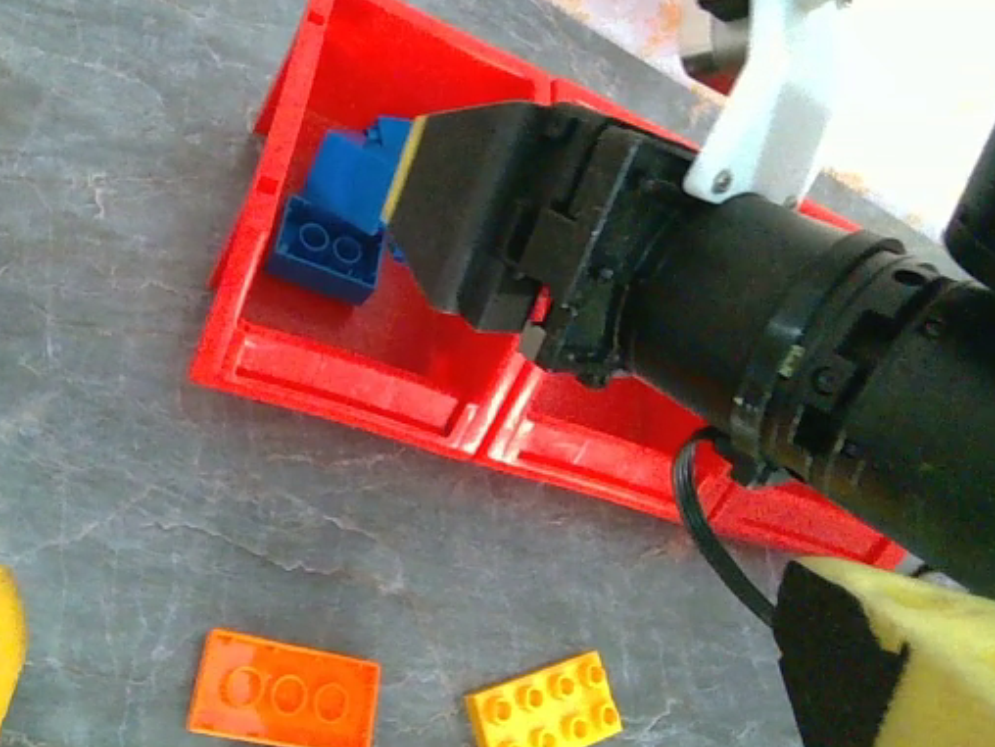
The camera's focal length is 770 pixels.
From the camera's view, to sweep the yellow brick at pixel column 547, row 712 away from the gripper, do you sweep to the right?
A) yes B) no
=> A)
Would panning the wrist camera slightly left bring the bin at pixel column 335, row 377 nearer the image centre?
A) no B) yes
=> B)
